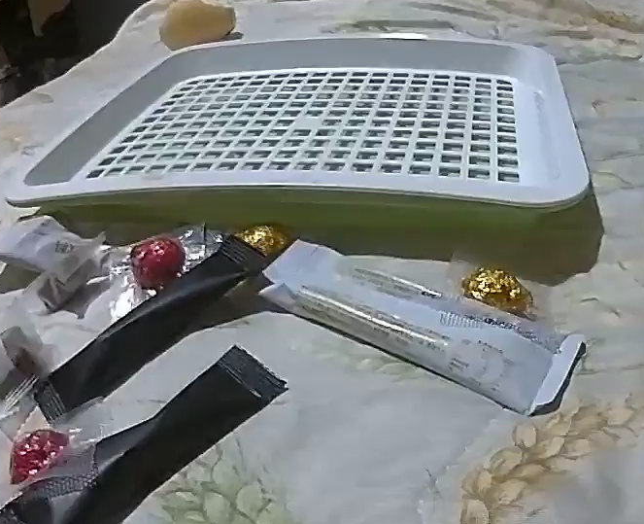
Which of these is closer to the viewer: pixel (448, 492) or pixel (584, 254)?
pixel (448, 492)
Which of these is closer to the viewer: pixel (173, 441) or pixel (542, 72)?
pixel (173, 441)
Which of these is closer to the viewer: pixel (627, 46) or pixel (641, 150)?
pixel (641, 150)
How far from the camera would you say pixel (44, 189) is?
30.2 centimeters
